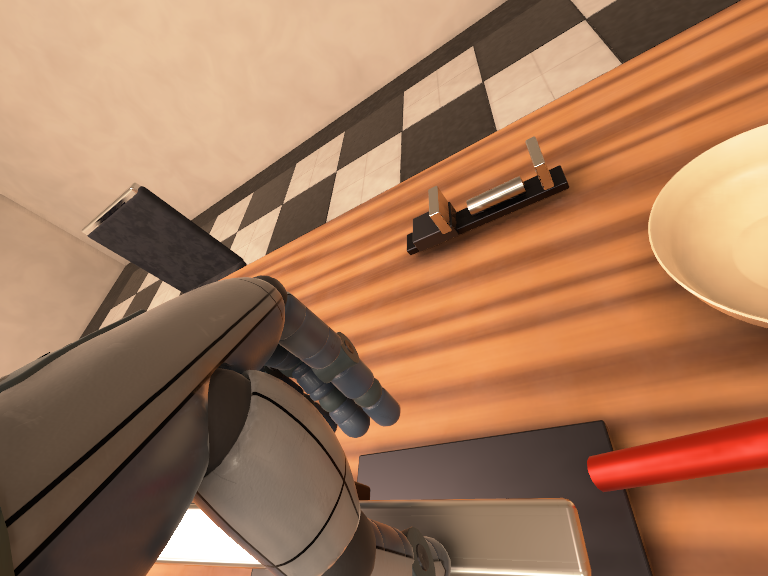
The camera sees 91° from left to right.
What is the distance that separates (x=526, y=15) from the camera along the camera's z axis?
2521 millimetres

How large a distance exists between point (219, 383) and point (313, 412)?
2.2 cm

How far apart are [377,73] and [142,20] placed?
6.371ft

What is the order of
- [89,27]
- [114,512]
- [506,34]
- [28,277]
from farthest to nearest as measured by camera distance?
[28,277], [89,27], [506,34], [114,512]

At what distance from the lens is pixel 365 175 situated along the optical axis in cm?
260.3

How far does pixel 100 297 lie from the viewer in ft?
16.76

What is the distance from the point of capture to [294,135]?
379.5 cm

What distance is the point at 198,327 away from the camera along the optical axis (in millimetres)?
82

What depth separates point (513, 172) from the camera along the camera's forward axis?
21.14 inches

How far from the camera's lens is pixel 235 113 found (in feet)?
11.96

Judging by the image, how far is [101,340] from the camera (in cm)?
7.1

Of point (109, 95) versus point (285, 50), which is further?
point (109, 95)

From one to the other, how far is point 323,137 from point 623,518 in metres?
3.74

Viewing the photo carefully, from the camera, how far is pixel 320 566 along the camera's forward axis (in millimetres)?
82

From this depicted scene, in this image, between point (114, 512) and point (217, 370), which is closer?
point (114, 512)

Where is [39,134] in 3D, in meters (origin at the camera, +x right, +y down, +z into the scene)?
(-3.573, -1.592, 3.924)

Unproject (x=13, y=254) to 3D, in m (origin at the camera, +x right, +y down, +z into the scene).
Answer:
(-4.390, -0.397, 4.483)

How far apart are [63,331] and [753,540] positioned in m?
6.08

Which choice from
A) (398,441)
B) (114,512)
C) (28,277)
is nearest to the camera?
(114,512)

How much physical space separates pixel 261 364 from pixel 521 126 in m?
0.60

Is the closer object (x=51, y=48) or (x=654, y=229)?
(x=654, y=229)

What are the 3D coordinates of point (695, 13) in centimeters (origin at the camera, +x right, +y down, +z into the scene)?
(133.9, -118.0, 162.6)

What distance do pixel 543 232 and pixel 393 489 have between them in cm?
32.6
